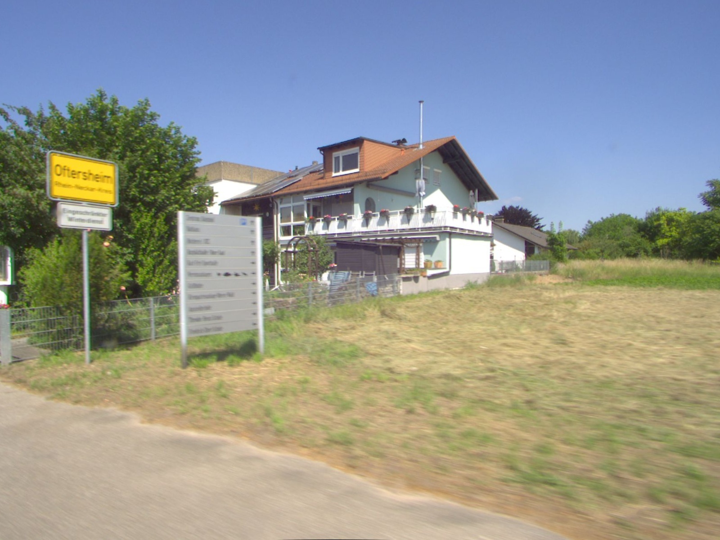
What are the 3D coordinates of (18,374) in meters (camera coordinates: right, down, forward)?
(-4.97, 1.46, 6.10)

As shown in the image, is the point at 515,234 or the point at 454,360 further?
the point at 515,234

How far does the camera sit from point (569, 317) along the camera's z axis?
13246 mm

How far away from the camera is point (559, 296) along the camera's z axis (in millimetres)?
18606

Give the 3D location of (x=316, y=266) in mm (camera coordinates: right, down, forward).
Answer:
(-1959, -153, 19634)

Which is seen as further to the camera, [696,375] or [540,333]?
[540,333]

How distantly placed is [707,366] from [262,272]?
23.2ft

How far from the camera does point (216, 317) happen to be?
6622 mm

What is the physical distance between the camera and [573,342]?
8930 mm

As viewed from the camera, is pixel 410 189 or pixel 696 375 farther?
pixel 410 189

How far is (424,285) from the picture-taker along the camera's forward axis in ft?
63.2

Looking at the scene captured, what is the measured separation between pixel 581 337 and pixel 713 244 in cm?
5059

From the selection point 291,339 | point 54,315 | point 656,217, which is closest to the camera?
point 54,315

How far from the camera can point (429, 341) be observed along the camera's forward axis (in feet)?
31.6

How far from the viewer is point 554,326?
10372 millimetres

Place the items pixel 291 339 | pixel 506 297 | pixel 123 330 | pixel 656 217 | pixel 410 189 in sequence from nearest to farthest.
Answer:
pixel 123 330 < pixel 291 339 < pixel 506 297 < pixel 410 189 < pixel 656 217

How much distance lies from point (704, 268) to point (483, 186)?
992 inches

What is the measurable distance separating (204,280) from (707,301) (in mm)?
17858

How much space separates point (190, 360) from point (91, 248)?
2750mm

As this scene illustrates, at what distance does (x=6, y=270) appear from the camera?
10.0 m

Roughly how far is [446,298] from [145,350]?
11.3m

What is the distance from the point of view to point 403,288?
17.8 metres

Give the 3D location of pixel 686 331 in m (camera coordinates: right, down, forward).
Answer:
(7.25, 1.32, 10.31)
